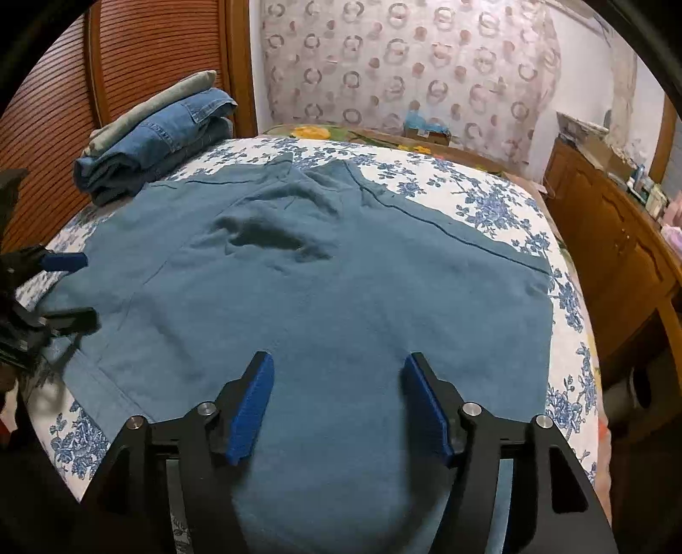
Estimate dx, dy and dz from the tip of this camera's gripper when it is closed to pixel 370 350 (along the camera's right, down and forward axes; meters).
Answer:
(0.016, -0.010, 0.000)

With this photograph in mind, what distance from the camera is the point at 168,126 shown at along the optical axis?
26.8 cm

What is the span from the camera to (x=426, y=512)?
0.253 ft

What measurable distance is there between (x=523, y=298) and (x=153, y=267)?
0.26 metres

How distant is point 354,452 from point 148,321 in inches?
5.39

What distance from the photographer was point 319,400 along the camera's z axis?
0.11 m

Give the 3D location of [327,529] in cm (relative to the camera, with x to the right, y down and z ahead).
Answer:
(-0.3, 8.8, 7.4)

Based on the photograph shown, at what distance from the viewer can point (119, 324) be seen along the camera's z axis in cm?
13.6

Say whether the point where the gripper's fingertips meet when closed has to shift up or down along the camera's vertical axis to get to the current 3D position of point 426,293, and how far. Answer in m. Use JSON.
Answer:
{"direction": "up", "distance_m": 0.037}

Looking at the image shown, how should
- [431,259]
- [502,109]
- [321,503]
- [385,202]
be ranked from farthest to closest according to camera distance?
[502,109] > [385,202] > [431,259] > [321,503]

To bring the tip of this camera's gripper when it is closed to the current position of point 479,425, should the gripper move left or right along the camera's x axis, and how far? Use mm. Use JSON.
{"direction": "right", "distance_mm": 42}

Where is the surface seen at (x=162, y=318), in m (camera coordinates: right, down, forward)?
(-0.102, 0.014, 0.138)

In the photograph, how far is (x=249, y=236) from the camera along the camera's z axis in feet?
0.60

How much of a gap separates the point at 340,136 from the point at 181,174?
1033 millimetres

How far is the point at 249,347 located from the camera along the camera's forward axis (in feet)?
0.42

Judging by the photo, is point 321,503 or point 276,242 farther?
point 276,242

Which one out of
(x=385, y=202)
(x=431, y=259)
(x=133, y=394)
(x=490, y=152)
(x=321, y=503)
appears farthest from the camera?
(x=490, y=152)

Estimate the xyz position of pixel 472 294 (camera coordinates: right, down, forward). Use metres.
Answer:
(0.086, -0.001, 0.154)

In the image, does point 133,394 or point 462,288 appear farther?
point 462,288

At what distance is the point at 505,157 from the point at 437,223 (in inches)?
77.32

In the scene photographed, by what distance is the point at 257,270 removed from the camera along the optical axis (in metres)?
0.17

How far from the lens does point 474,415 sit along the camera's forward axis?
0.07 meters

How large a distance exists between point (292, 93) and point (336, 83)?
15.24 inches

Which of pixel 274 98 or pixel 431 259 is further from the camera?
pixel 274 98

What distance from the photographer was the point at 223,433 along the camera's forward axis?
68 millimetres

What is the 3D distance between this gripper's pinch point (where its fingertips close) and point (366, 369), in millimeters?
15
